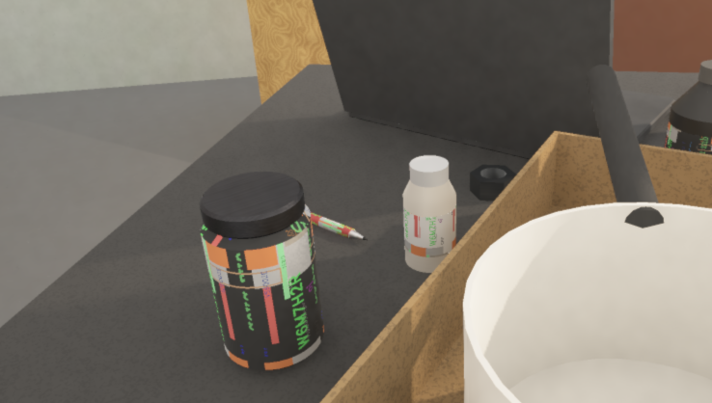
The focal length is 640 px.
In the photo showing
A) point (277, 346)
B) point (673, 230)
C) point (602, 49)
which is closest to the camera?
point (673, 230)

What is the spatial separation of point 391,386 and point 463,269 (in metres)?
0.100

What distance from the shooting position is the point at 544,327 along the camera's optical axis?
387mm

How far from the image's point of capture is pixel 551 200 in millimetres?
587

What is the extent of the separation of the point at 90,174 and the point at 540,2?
7.226 ft

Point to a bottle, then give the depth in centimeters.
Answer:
(428, 213), 49.0 centimeters

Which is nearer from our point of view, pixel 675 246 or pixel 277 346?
pixel 675 246

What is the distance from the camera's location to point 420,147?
2.414ft

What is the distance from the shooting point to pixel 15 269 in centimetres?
187.5

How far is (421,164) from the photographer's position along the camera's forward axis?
49.2 cm

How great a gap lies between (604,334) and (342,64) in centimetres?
48.3

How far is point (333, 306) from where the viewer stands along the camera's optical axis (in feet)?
1.597

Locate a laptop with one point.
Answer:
[473,49]

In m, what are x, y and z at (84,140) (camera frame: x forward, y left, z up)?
(2.744, 1.161, 0.262)

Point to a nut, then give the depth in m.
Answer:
(490, 181), 0.604 m

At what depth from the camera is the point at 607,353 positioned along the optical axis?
40.6cm

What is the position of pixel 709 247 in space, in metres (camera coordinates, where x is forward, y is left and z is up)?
(0.355, -0.198, -0.026)

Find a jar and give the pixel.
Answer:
(262,269)

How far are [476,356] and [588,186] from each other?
13.82 inches

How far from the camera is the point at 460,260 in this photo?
1.355 feet
